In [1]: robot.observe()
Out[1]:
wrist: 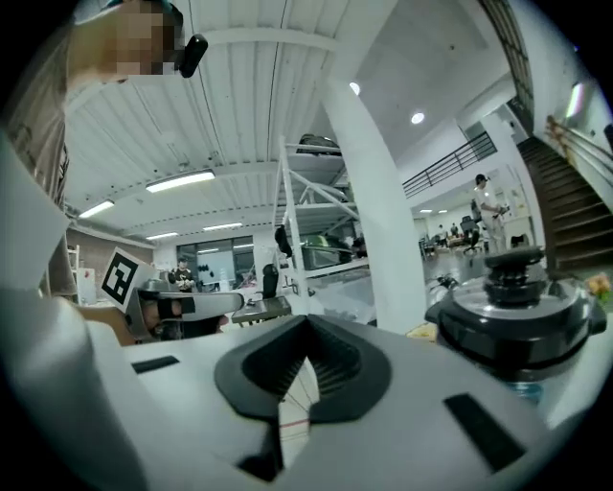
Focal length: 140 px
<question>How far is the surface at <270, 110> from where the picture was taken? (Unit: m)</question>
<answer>1.38 meters</answer>
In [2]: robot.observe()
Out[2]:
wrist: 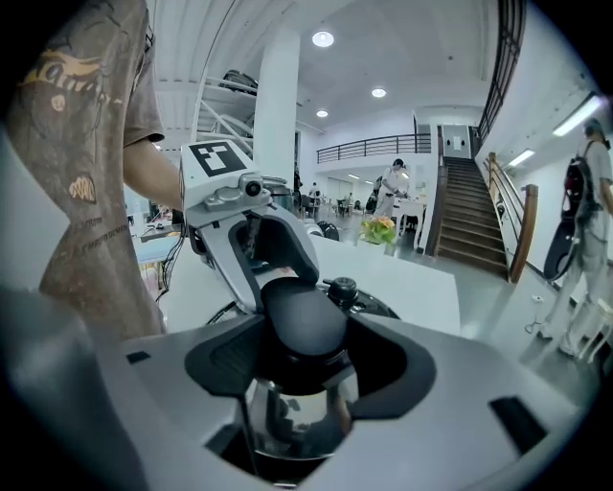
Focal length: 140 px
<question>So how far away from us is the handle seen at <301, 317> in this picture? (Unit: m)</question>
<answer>0.10 meters</answer>
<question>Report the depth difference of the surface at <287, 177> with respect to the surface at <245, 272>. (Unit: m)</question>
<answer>0.91 meters</answer>
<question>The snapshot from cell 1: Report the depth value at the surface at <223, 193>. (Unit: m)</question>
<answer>2.99 meters</answer>
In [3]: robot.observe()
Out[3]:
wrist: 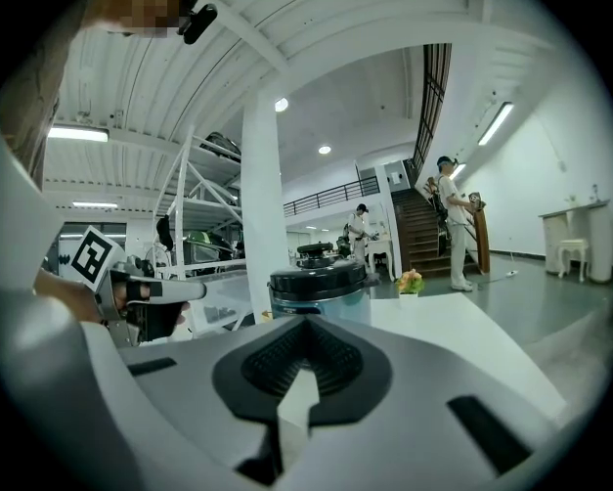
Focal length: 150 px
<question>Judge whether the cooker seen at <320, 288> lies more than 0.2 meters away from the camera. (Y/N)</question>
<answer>Y</answer>
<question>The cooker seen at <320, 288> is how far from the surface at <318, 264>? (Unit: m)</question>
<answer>0.07 meters</answer>
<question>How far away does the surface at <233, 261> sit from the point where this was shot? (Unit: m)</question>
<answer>1.04 meters</answer>
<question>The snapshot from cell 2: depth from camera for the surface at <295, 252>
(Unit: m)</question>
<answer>0.16 meters</answer>
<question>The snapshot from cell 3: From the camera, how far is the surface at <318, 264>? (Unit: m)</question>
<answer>0.33 meters</answer>
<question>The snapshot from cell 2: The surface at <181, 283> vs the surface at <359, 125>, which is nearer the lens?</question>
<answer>the surface at <181, 283></answer>
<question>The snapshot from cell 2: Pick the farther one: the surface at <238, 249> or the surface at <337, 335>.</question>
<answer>the surface at <238, 249></answer>
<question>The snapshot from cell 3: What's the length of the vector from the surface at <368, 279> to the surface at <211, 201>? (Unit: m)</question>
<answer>1.19 meters</answer>
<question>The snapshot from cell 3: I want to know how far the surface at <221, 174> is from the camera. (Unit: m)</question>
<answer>1.23 meters</answer>
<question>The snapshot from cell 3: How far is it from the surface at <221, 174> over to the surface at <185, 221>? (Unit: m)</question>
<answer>0.57 meters</answer>
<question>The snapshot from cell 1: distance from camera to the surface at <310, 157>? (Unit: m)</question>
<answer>1.01 meters</answer>
